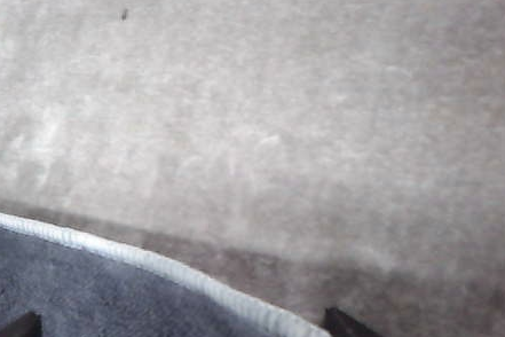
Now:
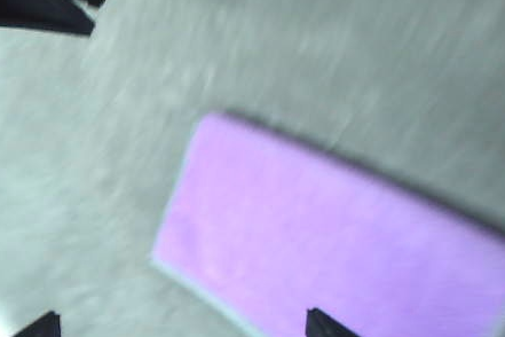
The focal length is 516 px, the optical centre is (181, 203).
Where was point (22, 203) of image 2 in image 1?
out of view
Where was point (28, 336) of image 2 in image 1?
on the gripper
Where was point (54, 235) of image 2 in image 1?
out of view
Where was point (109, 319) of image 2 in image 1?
out of view
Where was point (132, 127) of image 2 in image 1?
out of view
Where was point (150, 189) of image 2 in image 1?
out of view
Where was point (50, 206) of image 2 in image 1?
out of view
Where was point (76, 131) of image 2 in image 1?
out of view
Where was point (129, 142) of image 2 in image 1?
out of view
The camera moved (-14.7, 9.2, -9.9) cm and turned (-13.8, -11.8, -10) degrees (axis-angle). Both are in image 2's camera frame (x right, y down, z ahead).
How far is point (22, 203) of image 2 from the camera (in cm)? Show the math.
In image 1: out of view, so can't triangulate
Estimated depth ≈ 56.9 cm
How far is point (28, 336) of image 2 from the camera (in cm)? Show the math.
In image 1: it moves with the camera, so can't triangulate
Estimated depth ≈ 10.9 cm
